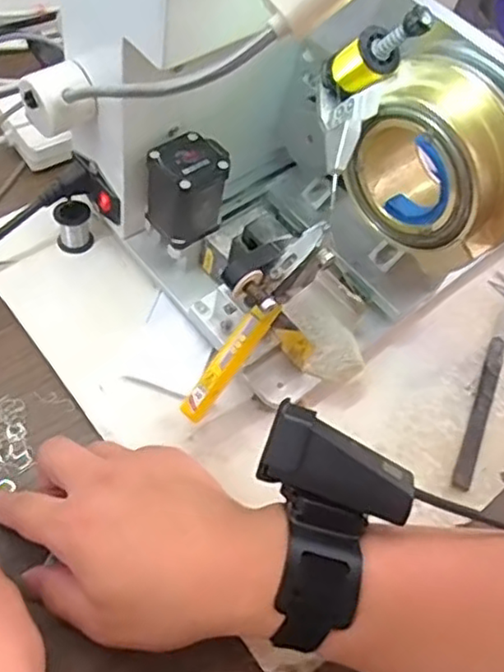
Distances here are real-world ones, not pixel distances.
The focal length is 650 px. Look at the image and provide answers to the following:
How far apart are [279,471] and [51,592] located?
14.1cm

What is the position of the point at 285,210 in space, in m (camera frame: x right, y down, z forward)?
(0.026, -0.097, 0.498)

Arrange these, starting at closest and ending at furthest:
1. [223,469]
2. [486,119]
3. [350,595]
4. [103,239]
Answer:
1. [350,595]
2. [486,119]
3. [223,469]
4. [103,239]

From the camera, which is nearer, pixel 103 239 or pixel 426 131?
pixel 426 131

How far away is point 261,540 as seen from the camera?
1.038 feet

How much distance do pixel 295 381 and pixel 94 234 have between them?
0.643ft

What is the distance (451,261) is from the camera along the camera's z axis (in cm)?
38.5

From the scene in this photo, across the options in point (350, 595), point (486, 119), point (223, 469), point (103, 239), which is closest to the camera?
point (350, 595)

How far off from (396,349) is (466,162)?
0.613ft

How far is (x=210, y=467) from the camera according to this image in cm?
42.2

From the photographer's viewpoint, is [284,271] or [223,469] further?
[223,469]

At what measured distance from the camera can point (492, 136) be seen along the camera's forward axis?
0.34 metres

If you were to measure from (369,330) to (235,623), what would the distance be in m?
0.24

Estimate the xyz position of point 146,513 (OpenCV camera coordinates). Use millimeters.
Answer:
(-52, 88, 322)

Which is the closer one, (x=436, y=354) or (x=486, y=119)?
(x=486, y=119)

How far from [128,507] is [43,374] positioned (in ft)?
0.49

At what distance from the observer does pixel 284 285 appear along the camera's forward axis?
1.178 ft

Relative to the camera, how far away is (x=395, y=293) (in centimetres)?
47.3

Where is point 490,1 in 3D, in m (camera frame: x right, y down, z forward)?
(0.230, -0.324, 0.624)

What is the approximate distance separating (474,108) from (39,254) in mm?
316

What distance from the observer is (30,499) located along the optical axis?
0.35 m

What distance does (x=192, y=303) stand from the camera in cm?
45.7

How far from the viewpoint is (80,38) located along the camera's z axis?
37.8cm
